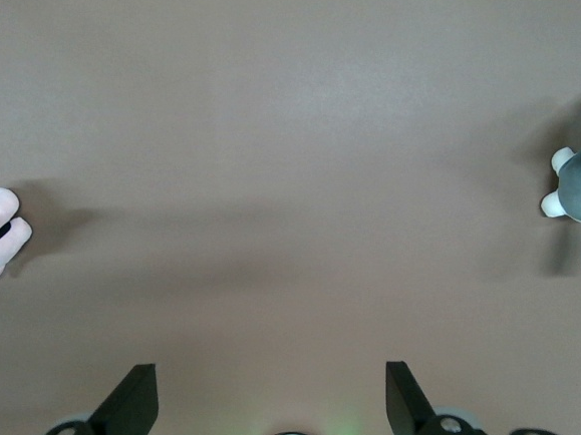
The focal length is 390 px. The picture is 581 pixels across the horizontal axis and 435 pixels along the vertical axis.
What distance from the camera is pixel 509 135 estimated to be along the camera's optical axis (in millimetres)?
608

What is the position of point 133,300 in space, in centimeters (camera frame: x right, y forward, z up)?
(-26.8, 66.3, -14.2)

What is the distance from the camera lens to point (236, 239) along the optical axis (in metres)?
0.64

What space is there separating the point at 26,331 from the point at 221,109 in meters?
0.51

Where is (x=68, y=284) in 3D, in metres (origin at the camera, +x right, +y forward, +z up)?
(-0.376, 0.657, -0.113)

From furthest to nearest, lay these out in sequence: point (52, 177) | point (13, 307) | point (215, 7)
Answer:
point (13, 307) → point (52, 177) → point (215, 7)

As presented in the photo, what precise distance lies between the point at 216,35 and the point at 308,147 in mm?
214

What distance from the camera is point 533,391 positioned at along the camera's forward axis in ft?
2.29

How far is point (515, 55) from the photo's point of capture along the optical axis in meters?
0.58

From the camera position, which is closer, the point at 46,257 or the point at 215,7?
the point at 215,7

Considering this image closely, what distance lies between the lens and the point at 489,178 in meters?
0.62

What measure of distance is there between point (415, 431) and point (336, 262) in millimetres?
541

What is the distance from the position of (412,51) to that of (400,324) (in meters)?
0.45

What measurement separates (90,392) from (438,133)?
75.2 cm

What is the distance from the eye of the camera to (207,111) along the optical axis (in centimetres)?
60.2

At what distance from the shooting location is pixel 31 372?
27.18 inches

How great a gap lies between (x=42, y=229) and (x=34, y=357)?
0.785 feet

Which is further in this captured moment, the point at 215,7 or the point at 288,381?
the point at 288,381

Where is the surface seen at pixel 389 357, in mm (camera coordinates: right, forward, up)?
(178, 685, -251)

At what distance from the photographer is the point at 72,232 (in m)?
0.64

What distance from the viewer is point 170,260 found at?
0.65 metres

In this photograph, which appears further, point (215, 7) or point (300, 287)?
point (300, 287)

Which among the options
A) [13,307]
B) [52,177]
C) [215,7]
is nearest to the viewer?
[215,7]
